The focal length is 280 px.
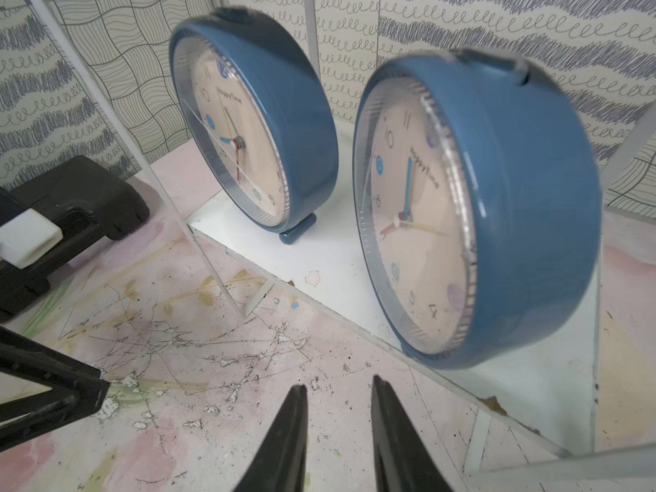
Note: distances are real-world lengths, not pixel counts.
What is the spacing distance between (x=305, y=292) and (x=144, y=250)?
1.227 feet

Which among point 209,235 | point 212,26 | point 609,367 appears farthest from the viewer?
point 609,367

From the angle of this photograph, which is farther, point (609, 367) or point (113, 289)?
point (113, 289)

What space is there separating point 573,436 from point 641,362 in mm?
281

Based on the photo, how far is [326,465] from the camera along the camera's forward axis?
0.852 feet

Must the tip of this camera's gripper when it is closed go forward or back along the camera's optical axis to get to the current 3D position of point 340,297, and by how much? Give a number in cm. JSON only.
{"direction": "forward", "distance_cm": 8.4}

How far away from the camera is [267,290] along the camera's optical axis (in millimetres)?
378

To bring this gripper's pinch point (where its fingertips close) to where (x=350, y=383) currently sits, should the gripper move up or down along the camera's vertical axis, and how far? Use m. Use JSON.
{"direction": "down", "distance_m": 0.090}

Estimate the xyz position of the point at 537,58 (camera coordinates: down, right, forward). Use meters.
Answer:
(-0.251, 0.301, 0.381)

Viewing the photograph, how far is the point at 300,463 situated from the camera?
0.085 m

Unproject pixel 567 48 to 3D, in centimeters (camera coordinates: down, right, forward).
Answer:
(-24.9, 32.5, 35.8)

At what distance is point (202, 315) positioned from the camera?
36.5 cm

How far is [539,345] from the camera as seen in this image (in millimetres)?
153

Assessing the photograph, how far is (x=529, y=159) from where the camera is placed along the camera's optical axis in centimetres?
6.9

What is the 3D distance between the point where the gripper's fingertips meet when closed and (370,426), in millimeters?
218

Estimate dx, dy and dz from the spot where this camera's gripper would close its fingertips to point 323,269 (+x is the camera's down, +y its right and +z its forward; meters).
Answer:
(-0.034, -0.007, 0.098)

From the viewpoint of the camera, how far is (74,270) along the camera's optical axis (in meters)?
0.426

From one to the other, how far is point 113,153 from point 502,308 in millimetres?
717

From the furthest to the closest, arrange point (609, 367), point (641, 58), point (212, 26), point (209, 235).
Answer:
1. point (641, 58)
2. point (609, 367)
3. point (209, 235)
4. point (212, 26)

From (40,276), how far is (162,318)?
0.184 metres

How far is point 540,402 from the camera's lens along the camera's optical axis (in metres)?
0.136

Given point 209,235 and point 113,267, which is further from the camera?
point 113,267

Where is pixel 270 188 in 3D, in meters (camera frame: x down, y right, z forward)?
(-0.036, -0.038, 0.184)

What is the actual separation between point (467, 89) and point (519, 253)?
4.3 centimetres

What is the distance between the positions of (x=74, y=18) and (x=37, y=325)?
17.73 inches

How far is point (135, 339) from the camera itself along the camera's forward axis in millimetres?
351

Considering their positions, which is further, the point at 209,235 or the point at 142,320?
the point at 142,320
